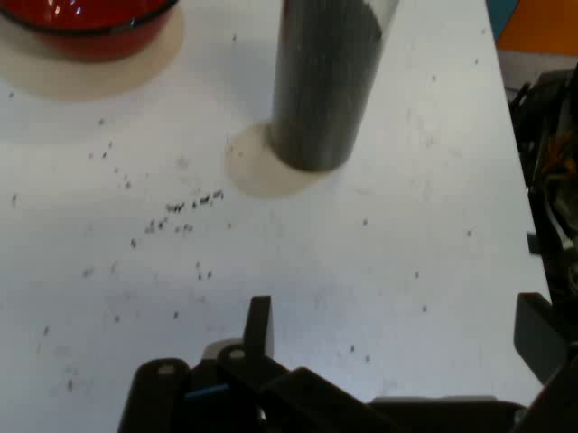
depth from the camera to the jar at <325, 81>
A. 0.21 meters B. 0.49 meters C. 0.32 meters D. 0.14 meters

C

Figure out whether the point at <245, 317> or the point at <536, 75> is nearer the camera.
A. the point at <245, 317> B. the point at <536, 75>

A

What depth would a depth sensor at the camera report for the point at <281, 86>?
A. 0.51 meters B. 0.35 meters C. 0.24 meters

B

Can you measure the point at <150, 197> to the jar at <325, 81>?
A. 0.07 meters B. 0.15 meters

B

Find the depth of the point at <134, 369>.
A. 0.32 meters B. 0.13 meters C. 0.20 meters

A

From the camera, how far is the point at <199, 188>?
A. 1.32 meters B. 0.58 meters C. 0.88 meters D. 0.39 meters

D

